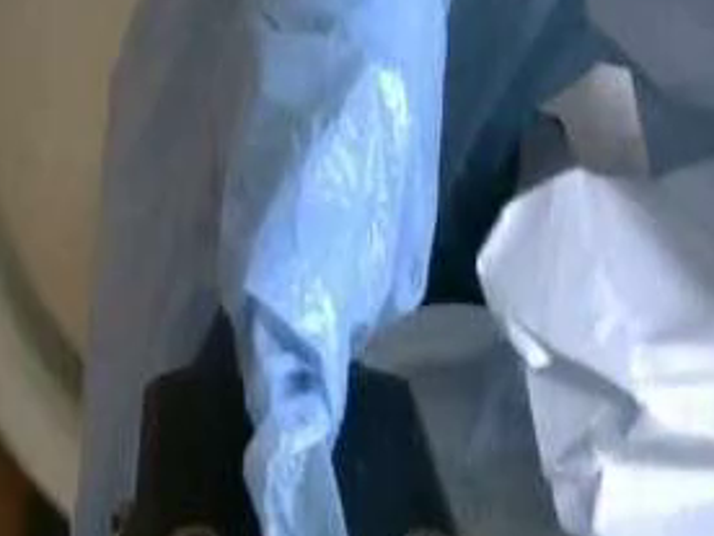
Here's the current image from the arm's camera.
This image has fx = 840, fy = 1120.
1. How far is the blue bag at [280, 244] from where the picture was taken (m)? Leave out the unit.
0.117
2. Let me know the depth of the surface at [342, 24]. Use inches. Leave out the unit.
5.2
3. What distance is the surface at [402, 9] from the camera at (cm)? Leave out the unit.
14.0
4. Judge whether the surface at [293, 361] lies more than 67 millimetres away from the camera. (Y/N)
Y.
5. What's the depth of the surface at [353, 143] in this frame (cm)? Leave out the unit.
12.8
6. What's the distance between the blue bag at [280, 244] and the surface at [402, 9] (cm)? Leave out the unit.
4.0
